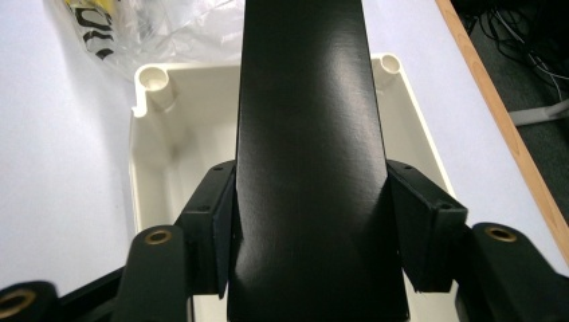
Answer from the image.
Which is the far one, the box located at x=309, y=154 or the tray located at x=150, y=167?
(A) the tray (B) the box
Answer: A
In three-dimensional space, how far apart are the tray located at x=150, y=167 and the box located at x=309, y=154?
(A) 4 centimeters (B) 35 centimeters (C) 17 centimeters (D) 8 centimeters
Answer: C
Distance of point x=534, y=207 from the lens?
(A) 47 centimeters (B) 23 centimeters (C) 33 centimeters
Answer: C
